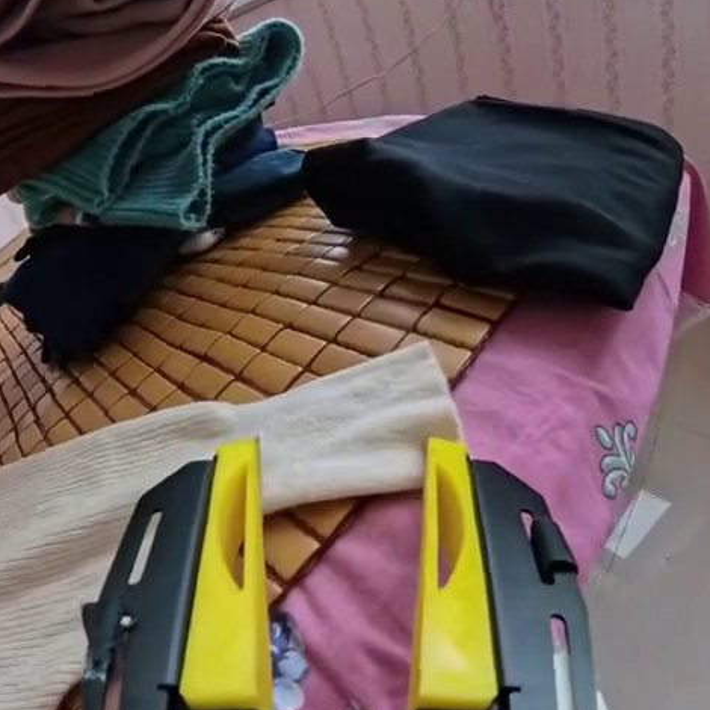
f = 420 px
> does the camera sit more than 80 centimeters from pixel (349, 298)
nope
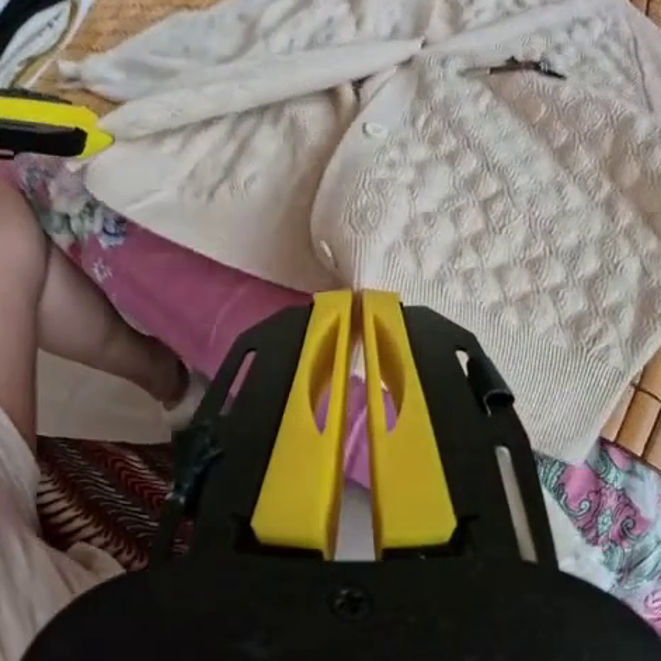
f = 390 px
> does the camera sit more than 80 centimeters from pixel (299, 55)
nope
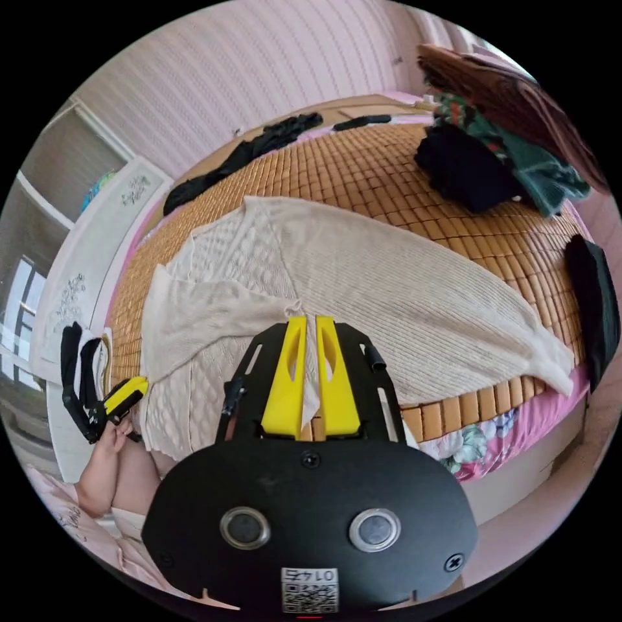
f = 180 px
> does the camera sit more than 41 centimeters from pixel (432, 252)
nope
